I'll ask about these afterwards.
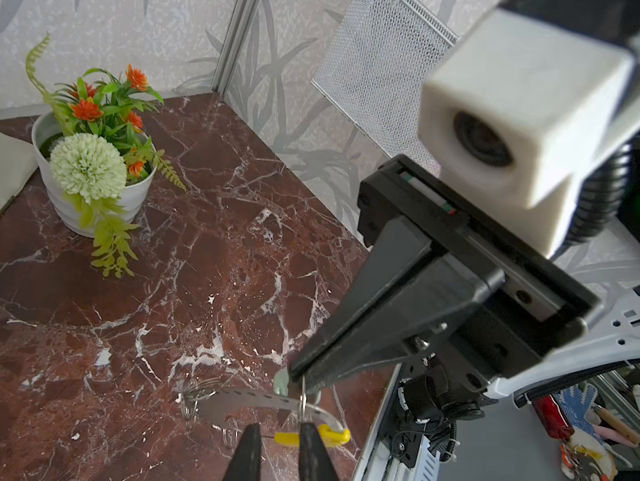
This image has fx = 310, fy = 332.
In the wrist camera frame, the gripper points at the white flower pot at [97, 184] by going up.
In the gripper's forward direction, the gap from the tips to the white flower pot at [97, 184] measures 0.242 metres.
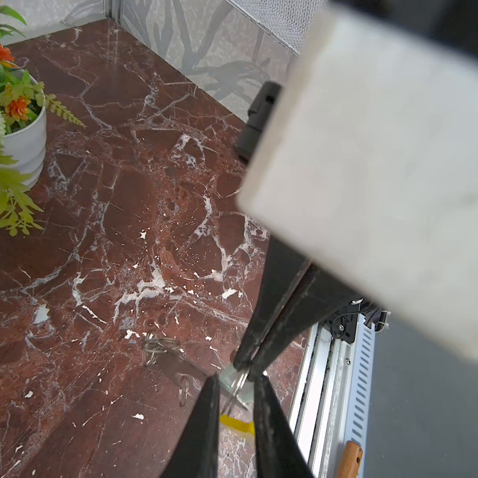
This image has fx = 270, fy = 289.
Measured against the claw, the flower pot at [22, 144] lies left.
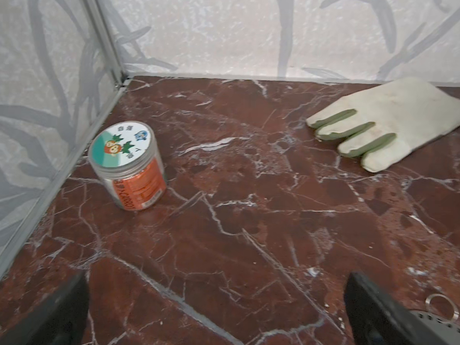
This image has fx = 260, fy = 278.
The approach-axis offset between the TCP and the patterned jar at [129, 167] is 0.204 metres.
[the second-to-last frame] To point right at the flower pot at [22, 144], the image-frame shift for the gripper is up.
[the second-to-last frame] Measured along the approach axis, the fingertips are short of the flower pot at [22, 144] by 0.252 metres.
